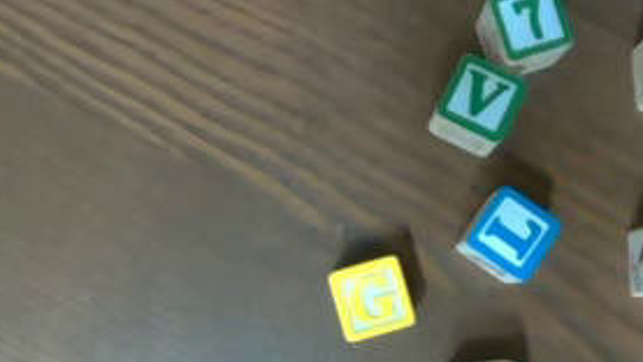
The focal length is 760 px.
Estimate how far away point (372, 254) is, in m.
0.35
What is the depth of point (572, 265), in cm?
34.4
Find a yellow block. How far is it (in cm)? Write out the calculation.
Position in the image: (372, 300)
Edges: (336, 309), (408, 288)
Size in pixels = √((408 − 336)² + (309 − 288)²) = 75 px
Real size ≈ 3.1 cm
Depth = focal length × real size ÷ size in pixels = 760 × 3.1 ÷ 75 = 31.4 cm
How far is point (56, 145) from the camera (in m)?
0.35
